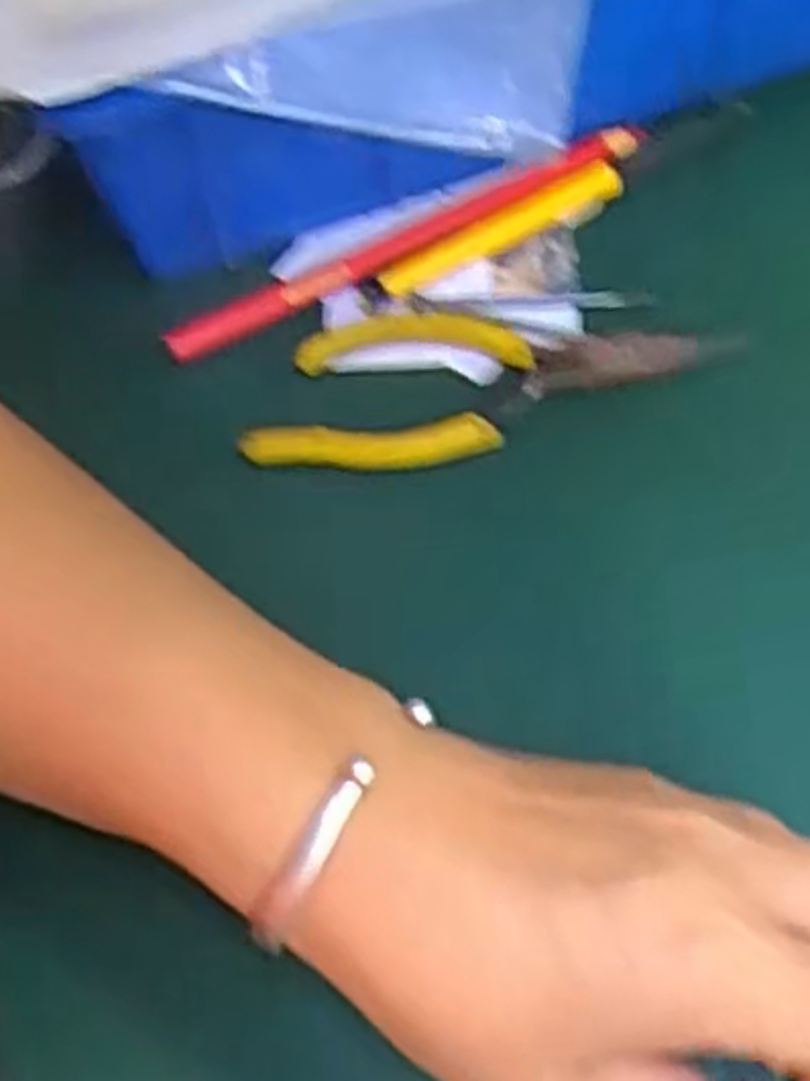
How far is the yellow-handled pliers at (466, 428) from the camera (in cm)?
37.7
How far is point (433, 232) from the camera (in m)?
0.397
